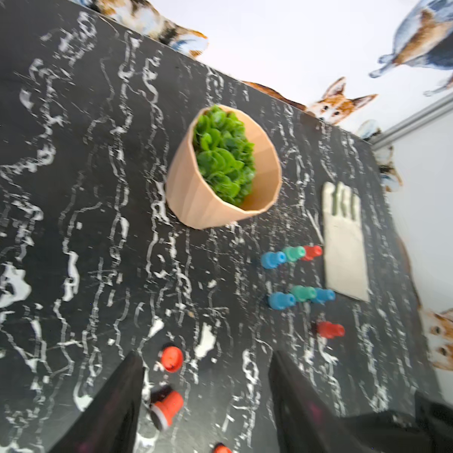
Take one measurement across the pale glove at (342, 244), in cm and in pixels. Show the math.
Actual size ~ 23.3 cm
Edges: (337, 185), (348, 295)
Size in the image = sqrt((348 - 337)**2 + (295 - 185)**2) = 111 px
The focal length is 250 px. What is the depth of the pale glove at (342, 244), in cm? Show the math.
Distance from the camera = focal length * actual size / size in the image = 250 * 23.3 / 111 = 52.5 cm
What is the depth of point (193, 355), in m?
0.330
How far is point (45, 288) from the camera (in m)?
0.271
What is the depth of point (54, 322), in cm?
26.7
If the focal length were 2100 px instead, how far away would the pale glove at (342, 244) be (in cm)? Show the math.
Distance from the camera = focal length * actual size / size in the image = 2100 * 23.3 / 111 = 440.8 cm
